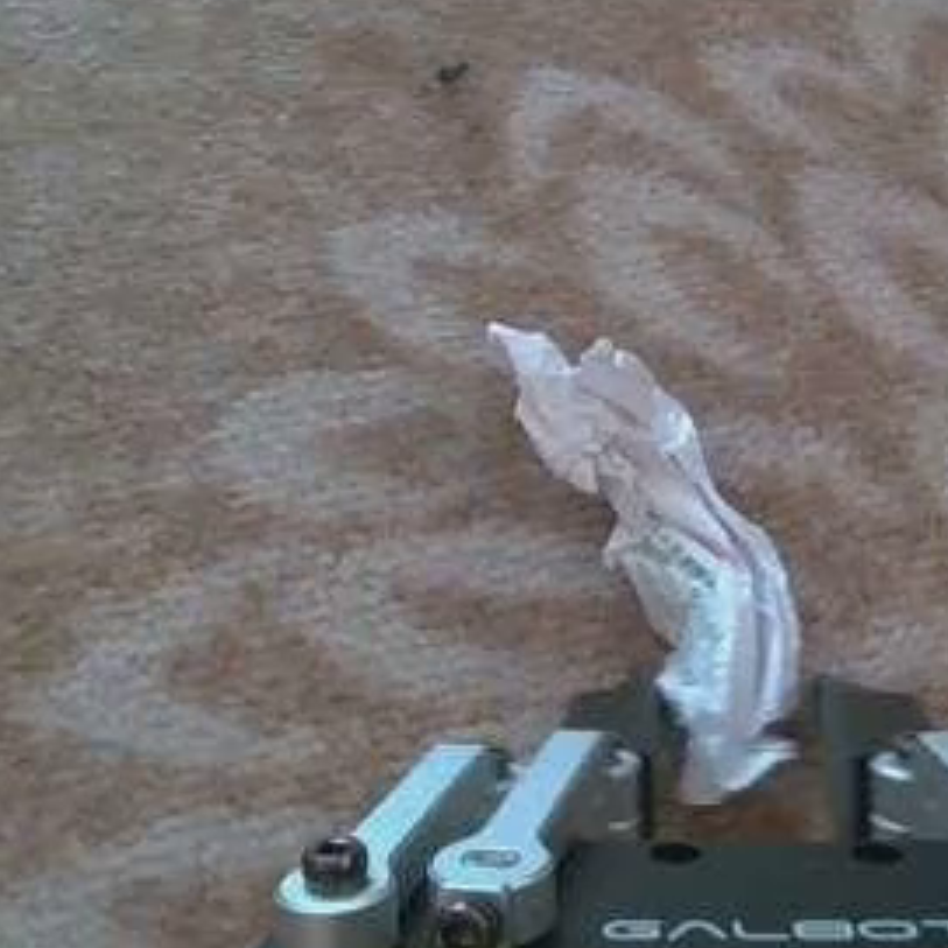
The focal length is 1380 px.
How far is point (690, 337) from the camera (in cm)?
27.2
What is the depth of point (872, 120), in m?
0.311
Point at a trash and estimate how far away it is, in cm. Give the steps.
Location: (638, 480)
Endpoints: (586, 352), (776, 766)
Size in the image = √((776 - 586)² + (766 - 352)²) = 456 px
Actual size ≈ 8.0 cm
Distance from the camera = focal length × actual size / size in the image = 1380 × 8.0 / 456 = 24.2 cm
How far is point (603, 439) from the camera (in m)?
0.240
